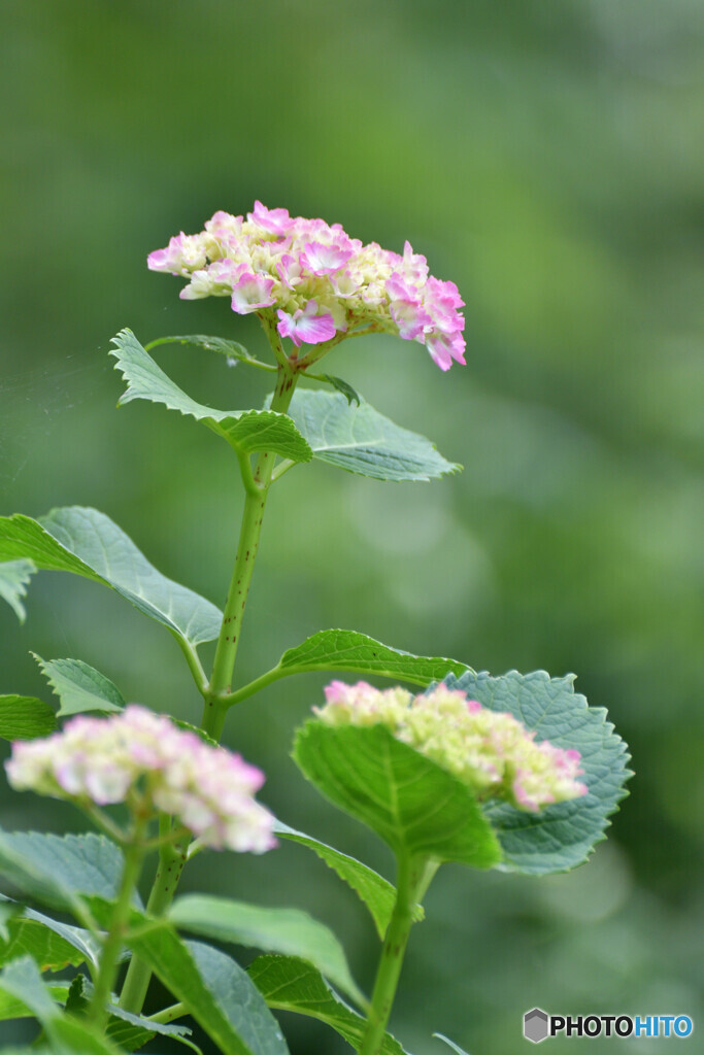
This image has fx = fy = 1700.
The hydrangea flower cluster at (317, 280) and the spot at pixel (223, 808): which is further from the camera? -> The hydrangea flower cluster at (317, 280), by depth.
The spot at pixel (344, 306) and the green leaf underside at (397, 793): which is further from the camera? -> The spot at pixel (344, 306), by depth.
Let me know the depth of the spot at pixel (378, 772). Report lengths in cm. A rough figure will do. -> The depth is 51 centimetres.
Give me the depth of the spot at pixel (387, 767). Report lengths in cm. A rough figure will do. -> About 50 centimetres from the camera.
How far do you reckon the green leaf underside at (397, 793) is from the hydrangea flower cluster at (317, 280), in cm? A rough figure will do. -> I get 23 centimetres.
how far away is the spot at pixel (223, 808) from the spot at pixel (387, 767)
Report lengths in cm. A rough figure will do. -> Estimated: 6 centimetres.
